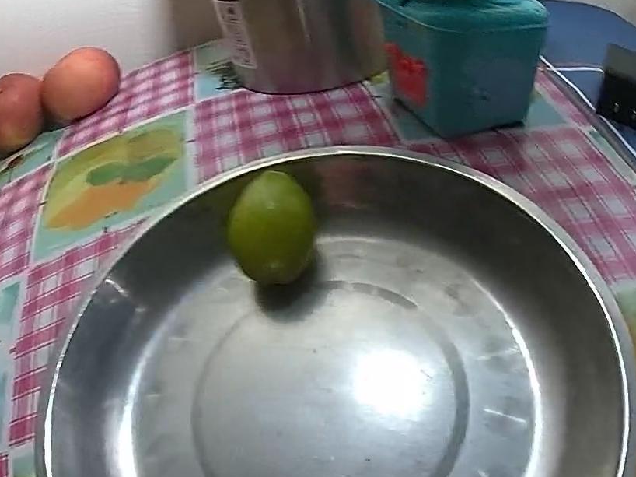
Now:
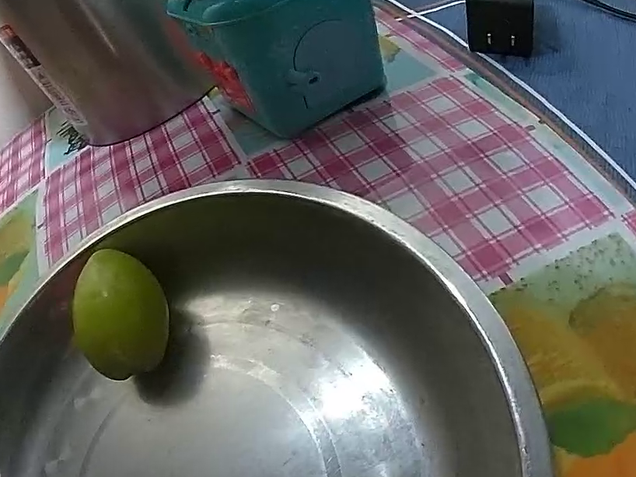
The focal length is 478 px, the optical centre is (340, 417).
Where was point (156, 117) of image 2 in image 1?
[319, 84]
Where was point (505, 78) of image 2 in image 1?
[619, 142]
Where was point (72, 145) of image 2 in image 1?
[225, 84]
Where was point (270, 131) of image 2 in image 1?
[430, 126]
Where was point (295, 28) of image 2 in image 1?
[484, 52]
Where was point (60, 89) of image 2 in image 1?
[244, 28]
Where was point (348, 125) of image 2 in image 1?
[495, 142]
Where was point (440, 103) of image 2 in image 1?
[568, 147]
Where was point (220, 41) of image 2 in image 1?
[425, 42]
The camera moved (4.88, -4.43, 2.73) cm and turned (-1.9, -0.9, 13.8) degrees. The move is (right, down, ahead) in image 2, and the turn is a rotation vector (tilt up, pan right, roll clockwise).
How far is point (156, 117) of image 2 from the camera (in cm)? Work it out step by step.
Match in image 1: (319, 84)
Lens distortion: too large to triangulate
Depth ≈ 24.0 cm
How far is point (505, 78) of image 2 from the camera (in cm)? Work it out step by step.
Match in image 1: (619, 142)
Lens distortion: too large to triangulate
Depth ≈ 19.6 cm
